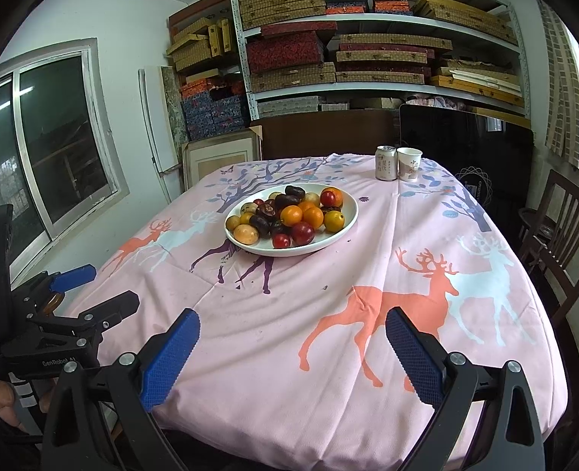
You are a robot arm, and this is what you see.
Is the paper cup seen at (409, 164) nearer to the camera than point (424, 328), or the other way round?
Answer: point (424, 328)
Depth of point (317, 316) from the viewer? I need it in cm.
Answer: 26.4
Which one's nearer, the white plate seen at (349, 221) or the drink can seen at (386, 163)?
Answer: white plate
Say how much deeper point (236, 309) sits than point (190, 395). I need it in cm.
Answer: 11.8
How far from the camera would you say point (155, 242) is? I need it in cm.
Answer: 48.8
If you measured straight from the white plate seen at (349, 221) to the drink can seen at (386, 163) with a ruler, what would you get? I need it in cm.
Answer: 28.7
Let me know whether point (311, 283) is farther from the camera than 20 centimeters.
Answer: Yes.
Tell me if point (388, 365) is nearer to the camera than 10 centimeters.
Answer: No.
